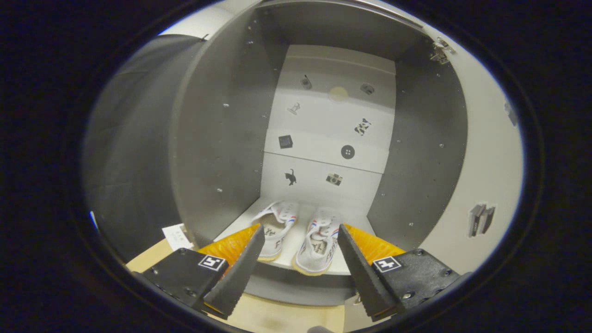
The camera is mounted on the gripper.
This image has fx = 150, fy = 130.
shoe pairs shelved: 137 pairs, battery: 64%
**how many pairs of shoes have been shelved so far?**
137 pairs have been shelved so far.

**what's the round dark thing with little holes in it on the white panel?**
it looks like a button design stuck on the panel.

**Give me the range from the camera to the shoe cabinet at (222, 152). Give it in centimeters.**
23.1 cm

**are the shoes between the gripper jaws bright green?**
no, the shoes are mostly white.

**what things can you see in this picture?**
there's a pair of sneakers in a grey cabinet, dark stickers on the white back panel, and two gripper jaws with orange parts.

